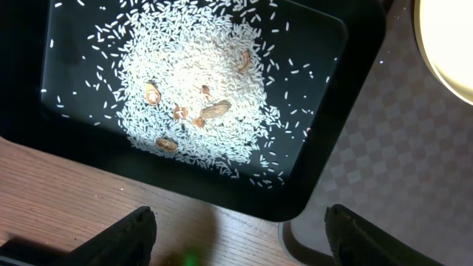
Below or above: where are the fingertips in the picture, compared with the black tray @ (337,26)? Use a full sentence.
The fingertips appear below the black tray @ (337,26) in the picture.
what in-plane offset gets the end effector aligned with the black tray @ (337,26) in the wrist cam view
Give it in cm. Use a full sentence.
Aligning the claw with the black tray @ (337,26) in the gripper's own frame takes 8.3 centimetres to the right and 6.5 centimetres up.
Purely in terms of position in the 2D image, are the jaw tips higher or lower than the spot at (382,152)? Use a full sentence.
In the 2D image, the jaw tips appear lower than the spot at (382,152).
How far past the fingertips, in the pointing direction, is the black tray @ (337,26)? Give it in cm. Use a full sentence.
In the gripper's forward direction, the gap from the tips to the black tray @ (337,26) measures 14.6 centimetres.
